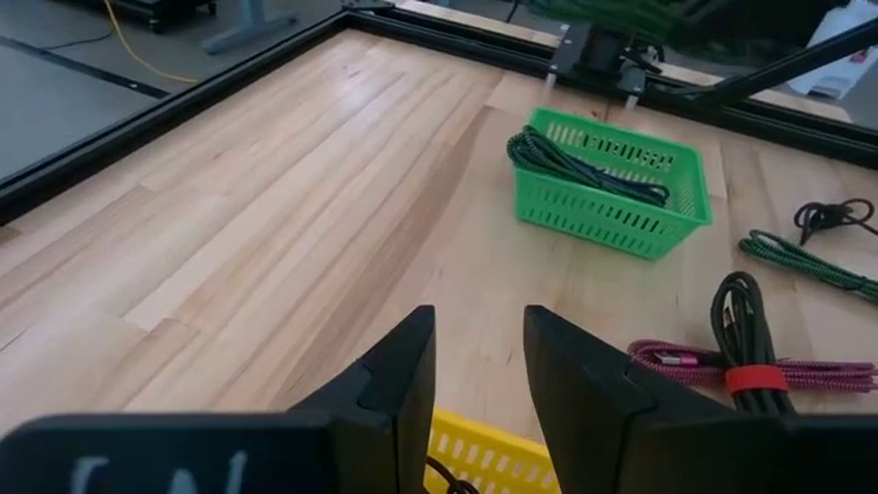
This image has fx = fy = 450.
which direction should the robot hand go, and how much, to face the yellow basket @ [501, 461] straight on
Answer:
1.6 cm right; 9.8 cm down
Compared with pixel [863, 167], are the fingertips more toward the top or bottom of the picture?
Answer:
bottom
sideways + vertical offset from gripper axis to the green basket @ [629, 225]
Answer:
13.5 cm right; 4.4 cm down
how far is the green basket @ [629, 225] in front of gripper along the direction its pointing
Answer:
approximately 23.6 cm
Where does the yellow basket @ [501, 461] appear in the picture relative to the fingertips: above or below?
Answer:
below
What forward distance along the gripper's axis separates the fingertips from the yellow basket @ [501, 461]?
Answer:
approximately 5.5 cm
